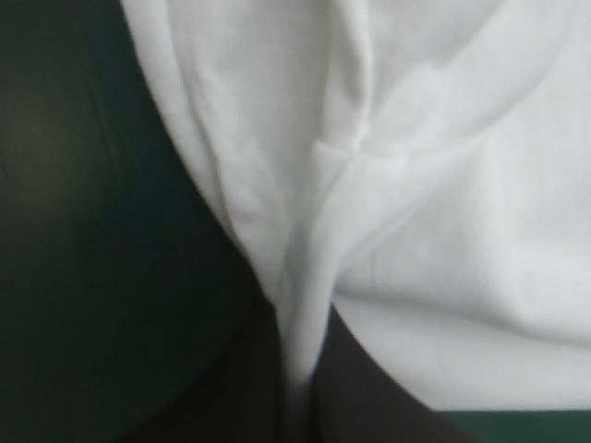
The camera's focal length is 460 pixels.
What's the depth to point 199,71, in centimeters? Around 9.7 cm
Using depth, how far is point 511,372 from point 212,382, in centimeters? Around 9.4 cm
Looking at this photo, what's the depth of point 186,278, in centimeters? Around 11.5 cm
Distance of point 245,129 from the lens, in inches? Around 4.0 in
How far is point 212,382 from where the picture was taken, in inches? Around 2.9 in
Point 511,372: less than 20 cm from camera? Yes
